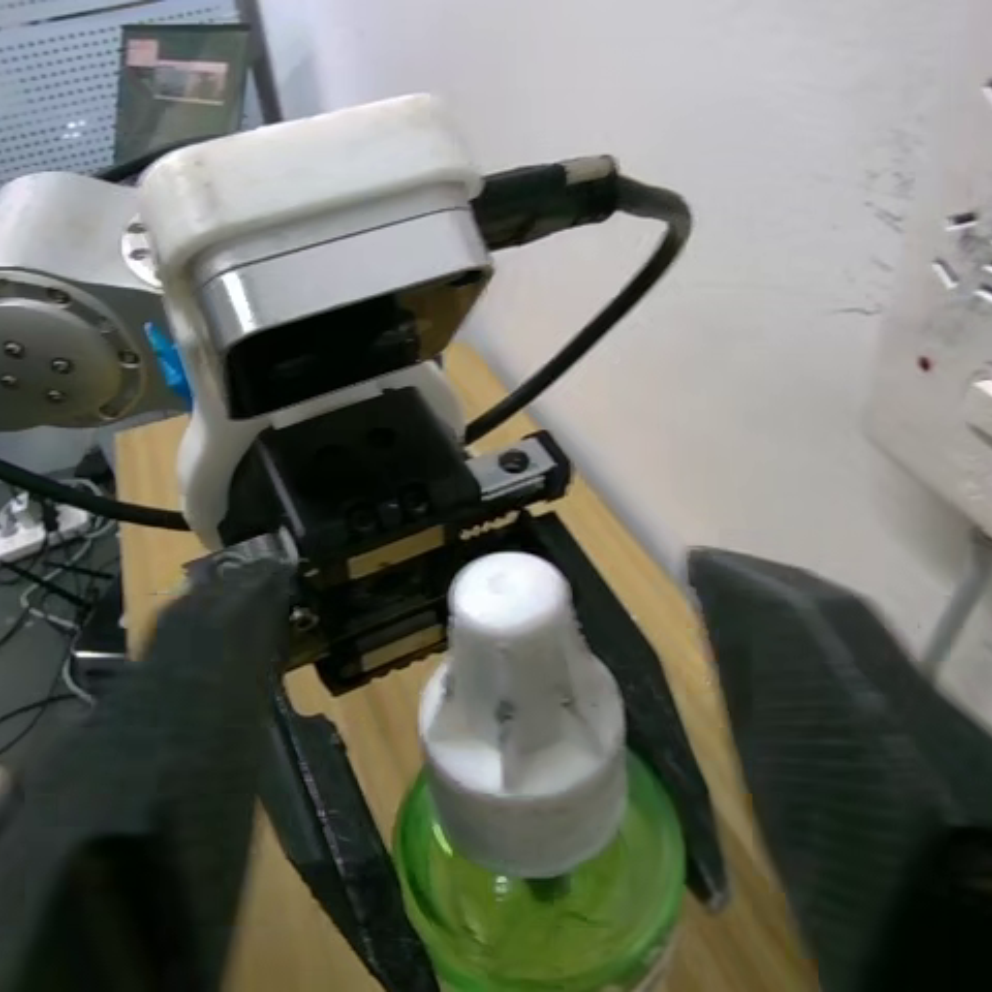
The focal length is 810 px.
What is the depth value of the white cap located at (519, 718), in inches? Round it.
3 in

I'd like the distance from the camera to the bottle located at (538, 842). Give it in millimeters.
96 mm

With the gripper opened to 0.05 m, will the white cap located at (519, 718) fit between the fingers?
yep

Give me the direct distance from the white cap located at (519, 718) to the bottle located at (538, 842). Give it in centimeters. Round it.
2 cm

